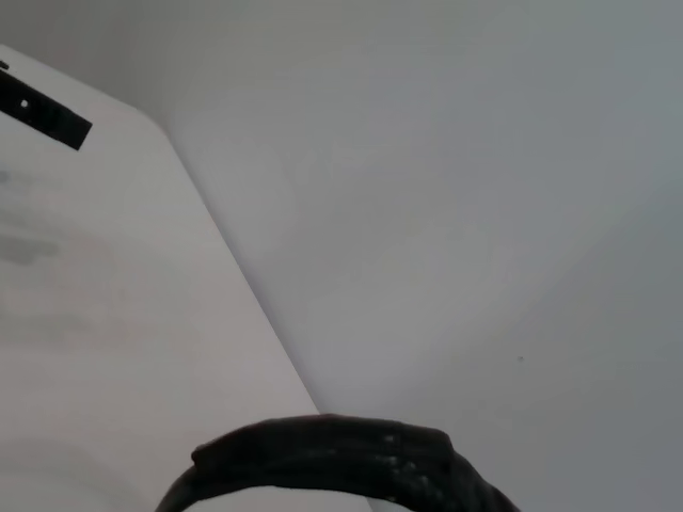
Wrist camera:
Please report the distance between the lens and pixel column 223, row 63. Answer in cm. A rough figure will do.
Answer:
70
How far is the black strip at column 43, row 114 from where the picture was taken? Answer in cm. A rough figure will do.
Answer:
35
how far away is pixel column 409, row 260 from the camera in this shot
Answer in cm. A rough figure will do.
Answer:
52
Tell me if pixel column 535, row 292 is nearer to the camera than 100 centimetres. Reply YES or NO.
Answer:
YES
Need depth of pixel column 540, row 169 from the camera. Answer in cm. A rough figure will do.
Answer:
47
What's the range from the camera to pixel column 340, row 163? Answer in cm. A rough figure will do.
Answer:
58
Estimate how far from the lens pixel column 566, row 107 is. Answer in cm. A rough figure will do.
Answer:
47
